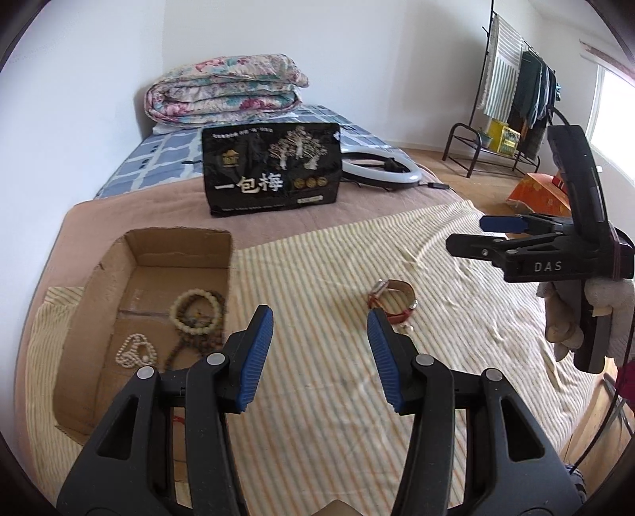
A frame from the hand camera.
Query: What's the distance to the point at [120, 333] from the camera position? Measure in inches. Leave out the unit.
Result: 8.0
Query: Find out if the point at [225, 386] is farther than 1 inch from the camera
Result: Yes
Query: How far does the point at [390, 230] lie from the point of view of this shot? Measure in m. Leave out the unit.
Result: 0.401
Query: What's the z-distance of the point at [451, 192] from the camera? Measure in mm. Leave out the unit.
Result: 575
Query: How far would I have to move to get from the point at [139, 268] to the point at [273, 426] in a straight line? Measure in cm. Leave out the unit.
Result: 26.7
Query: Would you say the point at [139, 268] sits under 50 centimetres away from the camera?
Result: Yes
